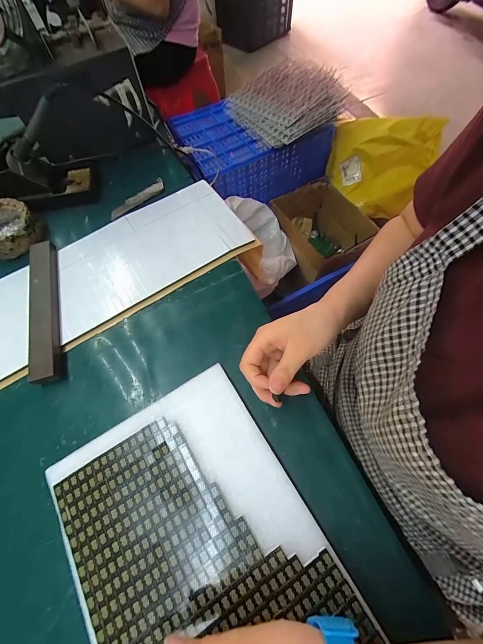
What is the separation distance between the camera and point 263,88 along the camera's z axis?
1.029 metres

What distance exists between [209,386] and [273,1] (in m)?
2.730

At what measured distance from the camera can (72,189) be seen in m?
0.446

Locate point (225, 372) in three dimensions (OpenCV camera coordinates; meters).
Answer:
(-0.019, 0.059, 0.331)

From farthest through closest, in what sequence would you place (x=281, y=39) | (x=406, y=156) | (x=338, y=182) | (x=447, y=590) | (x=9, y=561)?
(x=281, y=39) → (x=338, y=182) → (x=406, y=156) → (x=447, y=590) → (x=9, y=561)

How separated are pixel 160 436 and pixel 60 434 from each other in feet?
0.395

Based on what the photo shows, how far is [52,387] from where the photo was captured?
0.340 meters

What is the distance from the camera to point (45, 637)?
24.5cm

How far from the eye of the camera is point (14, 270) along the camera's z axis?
0.414 m

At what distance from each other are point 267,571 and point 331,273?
2.720ft

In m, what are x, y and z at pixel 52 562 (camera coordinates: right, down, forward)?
(-0.180, 0.230, 0.270)

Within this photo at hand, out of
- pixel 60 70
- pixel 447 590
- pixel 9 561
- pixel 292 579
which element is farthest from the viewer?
pixel 60 70

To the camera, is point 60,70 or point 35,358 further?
point 60,70

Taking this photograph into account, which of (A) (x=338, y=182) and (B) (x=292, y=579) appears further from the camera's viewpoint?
(A) (x=338, y=182)

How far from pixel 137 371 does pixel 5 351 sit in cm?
17.2

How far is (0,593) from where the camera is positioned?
0.263 meters

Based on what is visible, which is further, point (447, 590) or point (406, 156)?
point (406, 156)

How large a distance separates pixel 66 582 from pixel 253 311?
32.5 cm

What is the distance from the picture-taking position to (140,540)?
260 mm

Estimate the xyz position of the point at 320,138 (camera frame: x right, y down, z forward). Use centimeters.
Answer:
(29.4, -68.7, 105.9)

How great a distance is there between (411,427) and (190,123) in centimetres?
118.2

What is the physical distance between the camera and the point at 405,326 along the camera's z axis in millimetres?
223

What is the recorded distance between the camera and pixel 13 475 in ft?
0.995
